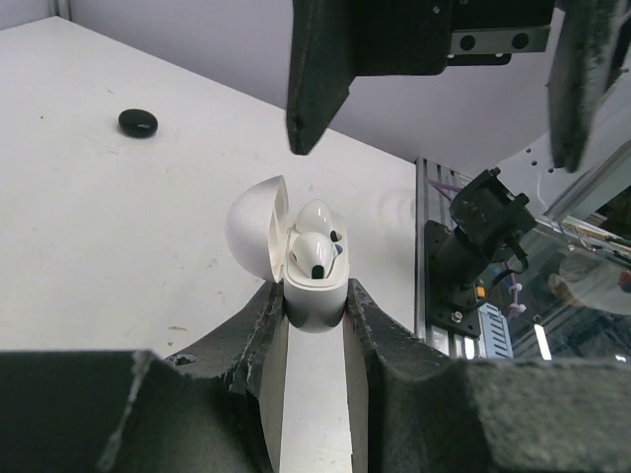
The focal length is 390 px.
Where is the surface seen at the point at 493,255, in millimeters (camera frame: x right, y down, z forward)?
(205, 18, 445)

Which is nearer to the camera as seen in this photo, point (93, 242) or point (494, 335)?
point (93, 242)

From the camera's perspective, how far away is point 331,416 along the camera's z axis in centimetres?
33.8

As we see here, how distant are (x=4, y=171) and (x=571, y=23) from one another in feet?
1.639

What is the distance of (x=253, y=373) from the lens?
0.236 ft

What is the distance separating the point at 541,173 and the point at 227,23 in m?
0.571

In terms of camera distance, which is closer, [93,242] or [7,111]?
[93,242]

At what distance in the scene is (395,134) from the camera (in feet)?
2.442

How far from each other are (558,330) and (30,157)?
0.703m

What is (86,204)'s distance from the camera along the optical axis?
1.345 feet

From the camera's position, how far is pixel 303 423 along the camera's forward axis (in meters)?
0.325

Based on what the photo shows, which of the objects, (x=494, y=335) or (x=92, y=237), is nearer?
(x=92, y=237)

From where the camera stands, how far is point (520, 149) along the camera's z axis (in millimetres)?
719

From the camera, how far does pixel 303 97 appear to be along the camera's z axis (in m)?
0.117

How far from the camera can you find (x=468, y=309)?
0.482m

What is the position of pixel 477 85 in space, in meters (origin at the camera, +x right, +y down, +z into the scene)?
(0.280, -0.268, 0.663)

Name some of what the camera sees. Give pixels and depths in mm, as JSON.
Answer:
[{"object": "open white charging case", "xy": [315, 309], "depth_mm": 117}, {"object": "table", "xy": [118, 227], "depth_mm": 403}]

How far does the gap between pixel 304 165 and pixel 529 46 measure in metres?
0.459
